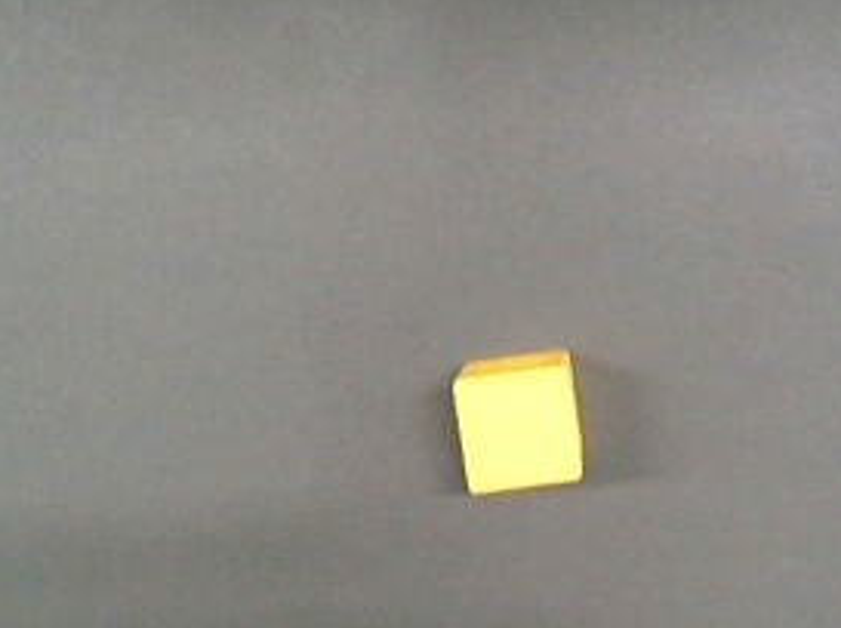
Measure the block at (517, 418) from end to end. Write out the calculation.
True span ≈ 5.6 cm
Edge pixels: (510, 359), (527, 487)
Span in pixels = √((527 - 510)² + (487 - 359)²) = 129 px
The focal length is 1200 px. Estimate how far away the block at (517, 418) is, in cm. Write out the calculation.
Depth = focal length · true span / span in pixels = 1200 · 5.6 / 129 = 52.1 cm
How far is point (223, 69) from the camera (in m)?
0.546
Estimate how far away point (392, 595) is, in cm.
57.7
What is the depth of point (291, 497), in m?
0.572
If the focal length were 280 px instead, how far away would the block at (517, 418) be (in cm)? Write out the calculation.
Depth = focal length · true span / span in pixels = 280 · 5.6 / 129 = 12.2 cm
